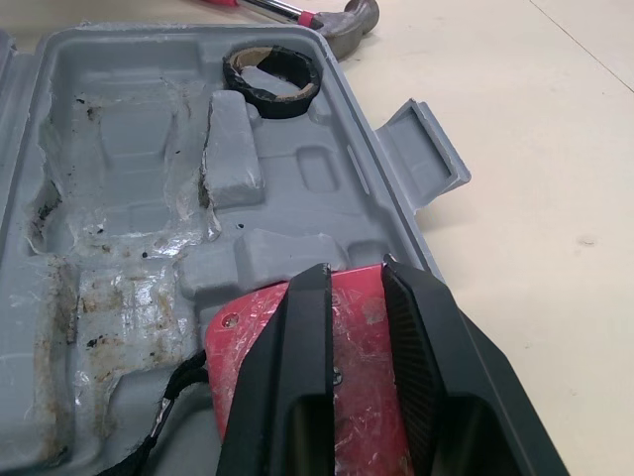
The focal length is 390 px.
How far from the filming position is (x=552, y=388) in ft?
0.39

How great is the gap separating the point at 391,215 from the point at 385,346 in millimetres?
52

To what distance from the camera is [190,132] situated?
0.517 feet

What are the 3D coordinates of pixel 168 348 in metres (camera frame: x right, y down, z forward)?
(-0.041, 0.030, 0.106)

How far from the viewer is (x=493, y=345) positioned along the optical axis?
0.223 ft

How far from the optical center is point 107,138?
0.15 meters

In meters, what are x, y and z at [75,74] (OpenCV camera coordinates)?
(-0.104, -0.071, 0.167)

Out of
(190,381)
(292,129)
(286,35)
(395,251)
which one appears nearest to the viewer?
(190,381)

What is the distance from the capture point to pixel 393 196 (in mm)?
133

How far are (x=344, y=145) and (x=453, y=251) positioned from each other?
0.06 meters

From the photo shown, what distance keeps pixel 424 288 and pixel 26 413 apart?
3.60 inches

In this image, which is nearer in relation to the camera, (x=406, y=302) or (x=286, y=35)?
(x=406, y=302)

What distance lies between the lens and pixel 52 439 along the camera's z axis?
85 mm

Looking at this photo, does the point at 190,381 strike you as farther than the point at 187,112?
No

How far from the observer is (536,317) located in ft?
0.43

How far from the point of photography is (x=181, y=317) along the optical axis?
111 mm

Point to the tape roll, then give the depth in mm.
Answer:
[238,79], 166 mm

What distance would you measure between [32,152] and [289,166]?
0.09 m
